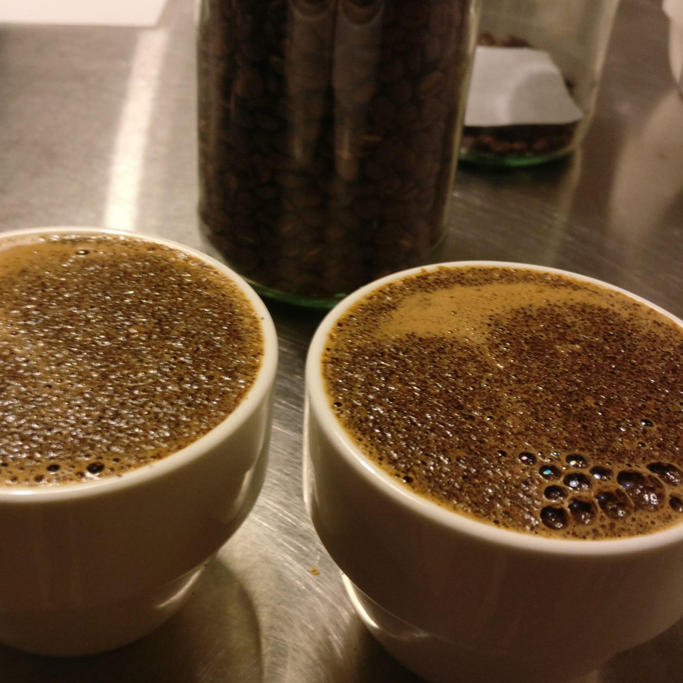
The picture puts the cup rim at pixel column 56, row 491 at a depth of 0.248 m.
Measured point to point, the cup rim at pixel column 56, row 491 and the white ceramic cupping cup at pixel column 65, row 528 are 0.008 m apart.
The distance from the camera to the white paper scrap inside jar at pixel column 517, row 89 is 0.486 m.
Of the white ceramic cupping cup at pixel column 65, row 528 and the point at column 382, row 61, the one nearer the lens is the white ceramic cupping cup at pixel column 65, row 528.
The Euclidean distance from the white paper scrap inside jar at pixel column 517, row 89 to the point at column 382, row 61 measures 0.150 m.
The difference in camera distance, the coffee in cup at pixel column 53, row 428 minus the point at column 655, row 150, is -0.268 m.
